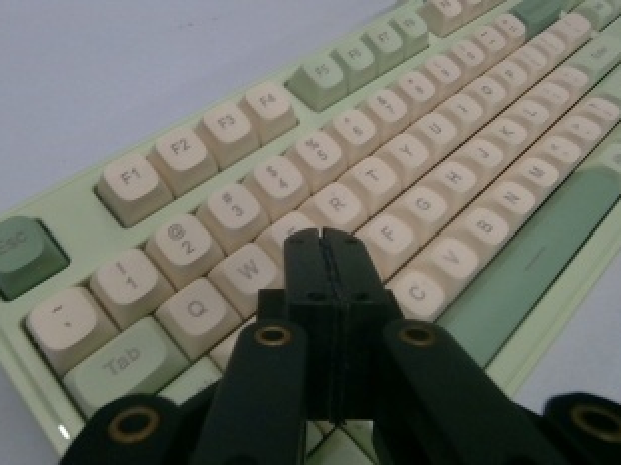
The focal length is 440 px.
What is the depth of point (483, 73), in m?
0.195
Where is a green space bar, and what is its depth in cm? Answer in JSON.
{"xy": [491, 305], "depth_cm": 13.2}
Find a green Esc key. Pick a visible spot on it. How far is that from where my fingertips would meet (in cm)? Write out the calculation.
Where the fingertips would meet: at (311, 269), depth ≈ 11.4 cm
Green Esc key: at (19, 253), depth ≈ 11.8 cm
Forward = object depth - fingertip depth = 11.8 - 11.4 = 0.4 cm
Right of the fingertips ≈ -7.9 cm
Down from the fingertips ≈ -0.4 cm
Distance = sqrt(forward^2 + right^2 + down^2) = sqrt(0.4^2 + (-7.9)^2 + (-0.4)^2) = 7.9 cm
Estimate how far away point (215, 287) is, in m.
0.125
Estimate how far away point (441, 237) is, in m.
0.145
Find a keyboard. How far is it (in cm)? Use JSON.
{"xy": [475, 135], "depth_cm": 17.5}
